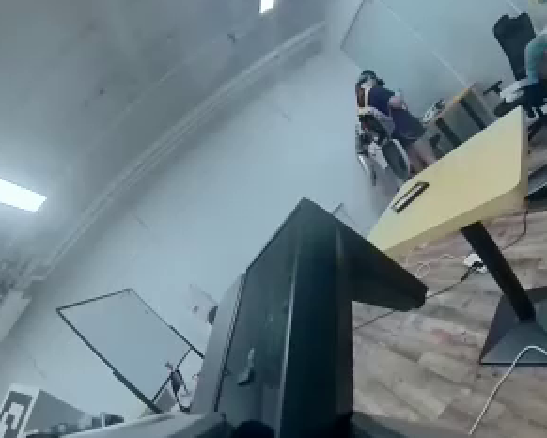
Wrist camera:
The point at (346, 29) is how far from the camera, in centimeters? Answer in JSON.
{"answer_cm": 378.1}
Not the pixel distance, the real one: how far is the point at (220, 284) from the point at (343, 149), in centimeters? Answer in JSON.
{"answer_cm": 252.9}
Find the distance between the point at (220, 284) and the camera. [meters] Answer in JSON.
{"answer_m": 3.509}
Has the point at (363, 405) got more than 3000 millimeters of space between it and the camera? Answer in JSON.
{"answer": false}
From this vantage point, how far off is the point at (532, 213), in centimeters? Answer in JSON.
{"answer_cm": 140.1}
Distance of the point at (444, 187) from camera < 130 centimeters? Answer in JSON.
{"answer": true}
